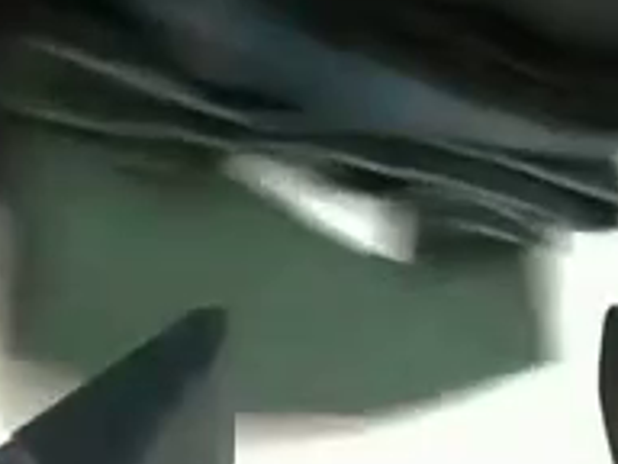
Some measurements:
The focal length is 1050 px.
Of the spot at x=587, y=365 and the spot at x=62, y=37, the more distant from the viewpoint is the spot at x=587, y=365.
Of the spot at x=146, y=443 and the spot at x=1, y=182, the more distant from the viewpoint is the spot at x=1, y=182.
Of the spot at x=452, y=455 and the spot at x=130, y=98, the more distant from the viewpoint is the spot at x=452, y=455.
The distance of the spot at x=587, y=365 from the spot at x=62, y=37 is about 23 centimetres.
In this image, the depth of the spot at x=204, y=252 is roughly 29 centimetres.
